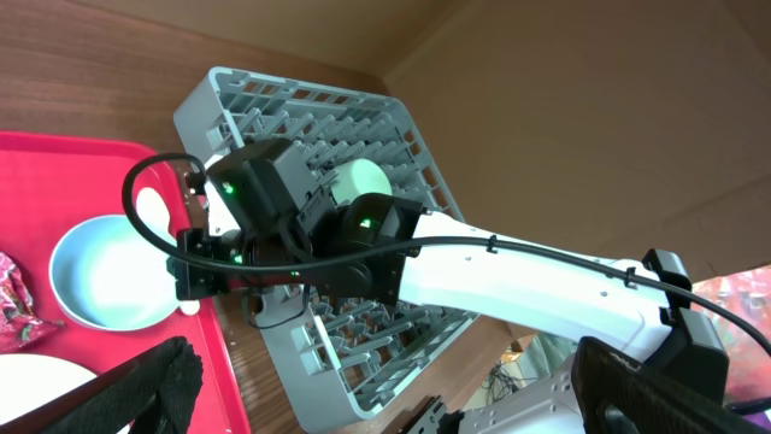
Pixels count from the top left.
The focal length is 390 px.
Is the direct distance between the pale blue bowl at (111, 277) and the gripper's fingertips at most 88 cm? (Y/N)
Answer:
Y
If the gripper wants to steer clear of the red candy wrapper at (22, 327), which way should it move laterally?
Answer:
Right
